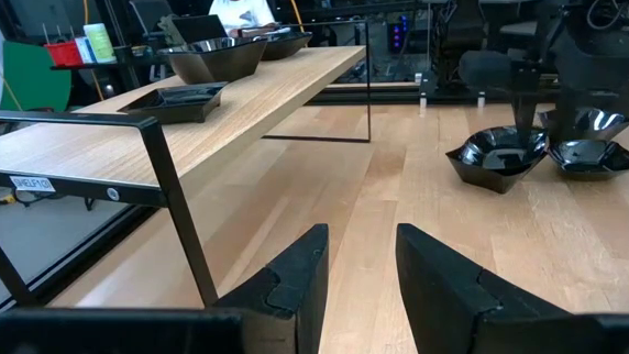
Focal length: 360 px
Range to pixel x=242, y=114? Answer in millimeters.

around 266 mm

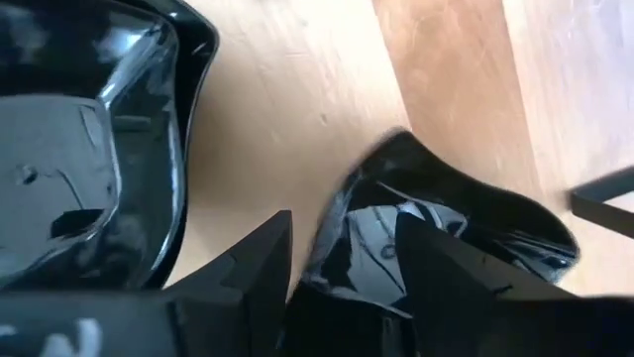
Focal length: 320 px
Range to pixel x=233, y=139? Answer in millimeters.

around 120 mm

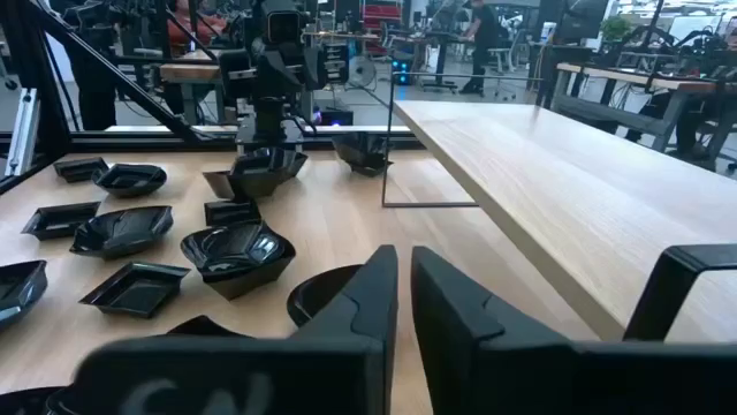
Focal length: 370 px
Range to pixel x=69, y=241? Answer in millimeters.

around 379 mm

